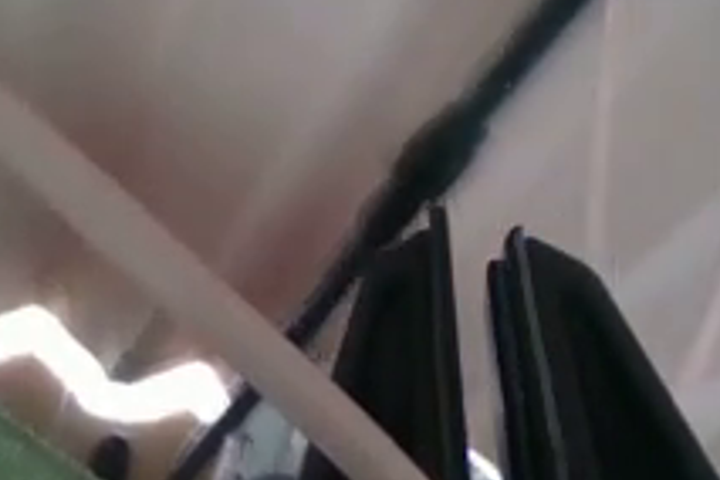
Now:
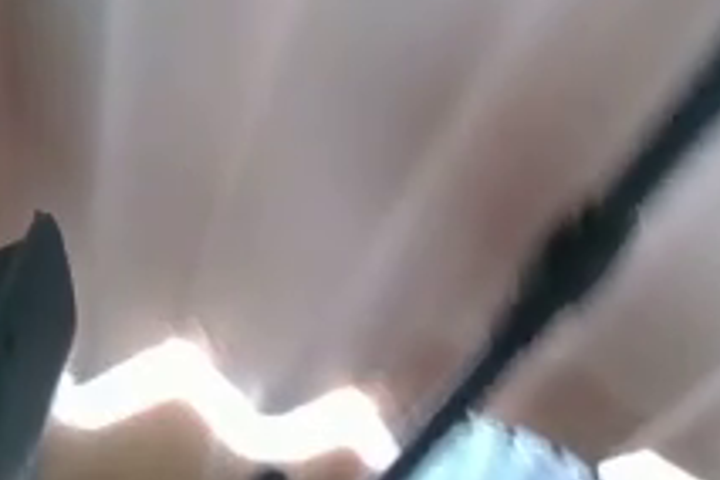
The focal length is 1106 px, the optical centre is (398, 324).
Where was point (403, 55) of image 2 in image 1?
[275, 28]
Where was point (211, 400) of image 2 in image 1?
[63, 360]
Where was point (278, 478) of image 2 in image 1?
[121, 444]
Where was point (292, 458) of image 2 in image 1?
[139, 420]
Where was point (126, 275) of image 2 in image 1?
out of view
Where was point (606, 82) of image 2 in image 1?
[448, 72]
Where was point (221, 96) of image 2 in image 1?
[107, 50]
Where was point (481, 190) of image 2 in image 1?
[333, 166]
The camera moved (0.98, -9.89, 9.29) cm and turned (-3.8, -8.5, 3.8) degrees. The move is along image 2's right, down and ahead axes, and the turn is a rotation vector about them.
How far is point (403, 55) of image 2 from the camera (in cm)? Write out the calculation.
Match in image 1: (275, 28)
Lens distortion: small
Corrected for the turn = (275, 28) rotated by (3.8, 8.5, -3.8) degrees = (417, -46)
Shift in y = -46 − 55 = -101 px
Pixels from centre = -46 − 324 = -370 px
Depth = (focal length × move down − pixels from centre × move ahead) ÷ shift = (1106 × (-9.89) − (-370) × 9.29) ÷ (-101) = (-10938.34 − (-3437.3)) ÷ (-101) = -7501.04 ÷ (-101) = 74.3 cm
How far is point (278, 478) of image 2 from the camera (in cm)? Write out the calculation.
Match in image 1: (121, 444)
Lens distortion: small
Corrected for the turn = (121, 444) rotated by (3.8, 8.5, -3.8) degrees = (297, 380)
Shift in y = 380 − 478 = -98 px
Pixels from centre = 380 − 324 = 56 px
Depth = (focal length × move down − pixels from centre × move ahead) ÷ shift = (1106 × (-9.89) − 56 × 9.29) ÷ (-98) = (-10938.34 − 520.24) ÷ (-98) = -11458.58 ÷ (-98) = 116.9 cm
